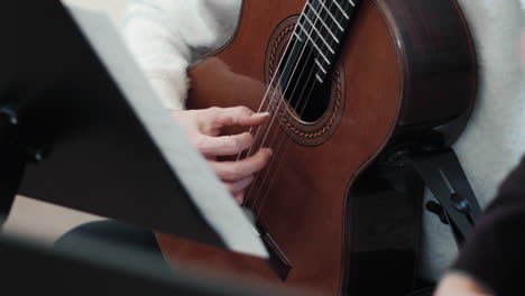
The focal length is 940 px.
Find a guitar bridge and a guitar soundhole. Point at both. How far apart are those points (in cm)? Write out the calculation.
Guitar bridge: at (275, 253), depth: about 108.6 cm
Guitar soundhole: at (303, 88), depth: about 106.1 cm
Gap across the image: about 19.2 cm
Depth gap = 108.6 - 106.1 = 2.5 cm
Straight-line distance = sqrt(gap across the image^2 + depth gap^2) = sqrt(19.2^2 + 2.5^2) = 19.4 cm
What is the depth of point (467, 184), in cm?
98.8
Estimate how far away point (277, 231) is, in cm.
109.1
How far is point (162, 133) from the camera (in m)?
0.757
